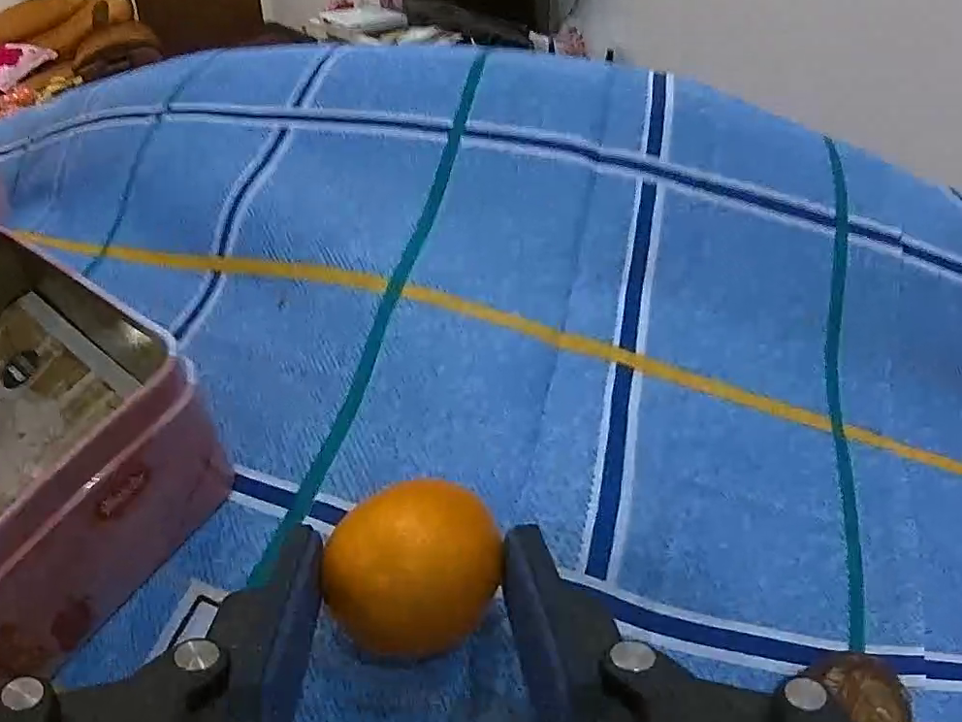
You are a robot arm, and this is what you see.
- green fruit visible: 0
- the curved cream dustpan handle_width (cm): No curved cream dustpan handle visible
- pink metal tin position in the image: <34, 594>
